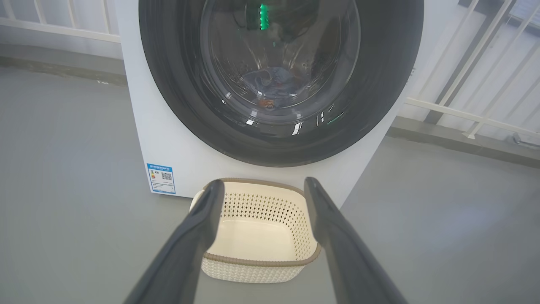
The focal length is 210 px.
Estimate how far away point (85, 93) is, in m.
0.94
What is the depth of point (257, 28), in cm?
39.0
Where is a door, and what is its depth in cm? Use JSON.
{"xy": [392, 84], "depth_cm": 37.1}
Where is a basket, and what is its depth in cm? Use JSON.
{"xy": [257, 270], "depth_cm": 38.8}
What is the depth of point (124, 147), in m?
0.73
